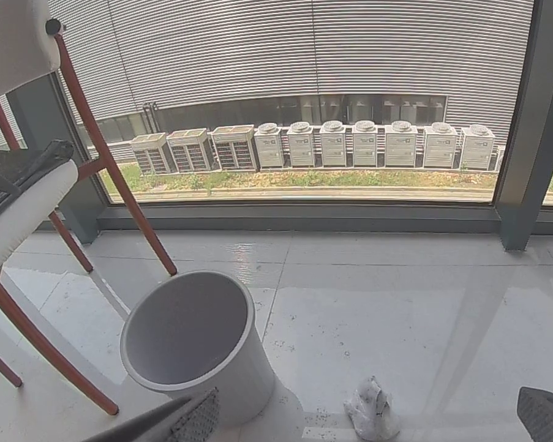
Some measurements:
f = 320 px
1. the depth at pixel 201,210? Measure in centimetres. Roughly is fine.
Around 112 cm.
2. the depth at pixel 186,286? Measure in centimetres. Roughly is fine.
Around 59 cm.
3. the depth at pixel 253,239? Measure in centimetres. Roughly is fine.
Around 102 cm.
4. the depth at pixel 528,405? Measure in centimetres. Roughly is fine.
Around 6 cm.
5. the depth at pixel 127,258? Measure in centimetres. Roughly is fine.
Around 107 cm.
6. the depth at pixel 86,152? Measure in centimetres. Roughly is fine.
Around 113 cm.
